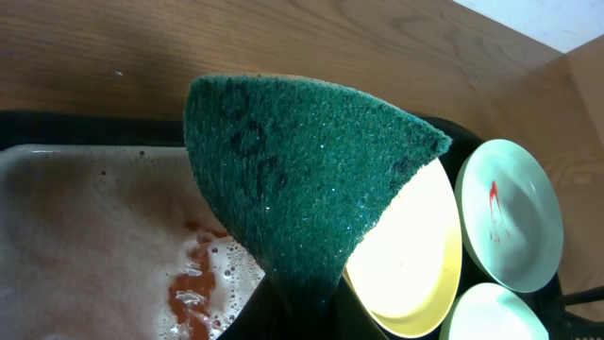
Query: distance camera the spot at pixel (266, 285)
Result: 75mm
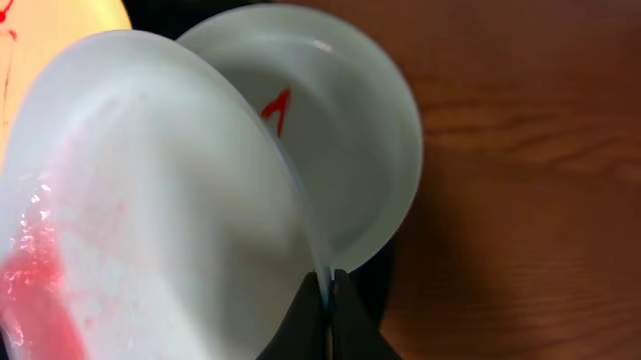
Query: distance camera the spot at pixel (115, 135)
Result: 156mm
